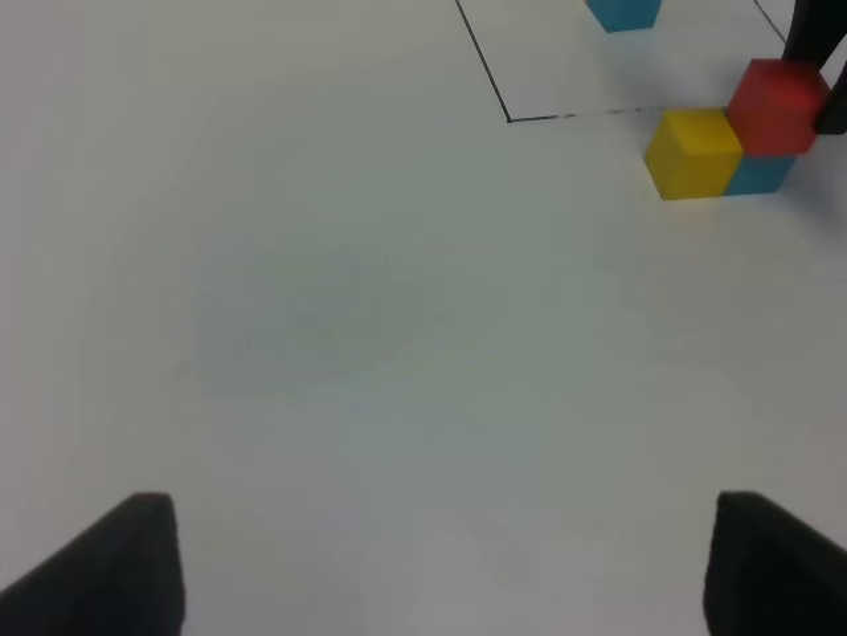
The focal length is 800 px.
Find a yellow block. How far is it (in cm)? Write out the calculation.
Pixel: (692, 158)
Edge pixels: (646, 155), (741, 152)
Span in the image = √((741 - 646)² + (155 - 152)²) = 95 px
Real span ≈ 5.7 cm
Depth = focal length · real span / span in the image = 800 · 5.7 / 95 = 48.0 cm
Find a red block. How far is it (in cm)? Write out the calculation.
Pixel: (781, 96)
Edge pixels: (733, 95), (814, 119)
Span in the image = √((814 - 733)² + (119 - 95)²) = 84 px
Real span ≈ 5.0 cm
Depth = focal length · real span / span in the image = 800 · 5.0 / 84 = 47.6 cm
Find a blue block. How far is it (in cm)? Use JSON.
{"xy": [760, 175], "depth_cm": 50.1}
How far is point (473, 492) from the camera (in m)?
0.38
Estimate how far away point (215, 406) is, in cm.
39.5
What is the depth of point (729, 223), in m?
0.49
